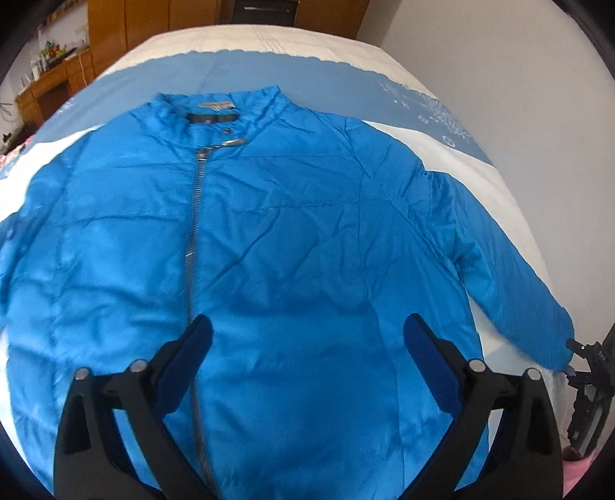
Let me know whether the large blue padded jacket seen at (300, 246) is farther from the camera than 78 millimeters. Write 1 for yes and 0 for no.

1

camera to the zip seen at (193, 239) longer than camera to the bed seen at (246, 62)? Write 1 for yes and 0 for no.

0

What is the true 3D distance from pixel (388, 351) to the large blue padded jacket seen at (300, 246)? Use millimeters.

Approximately 98 millimeters.

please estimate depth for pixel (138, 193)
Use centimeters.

15.9 centimeters from the camera.

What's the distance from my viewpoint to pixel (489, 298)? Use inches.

Its depth is about 7.0 inches.

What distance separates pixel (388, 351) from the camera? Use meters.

It's roughly 0.146 meters from the lens.

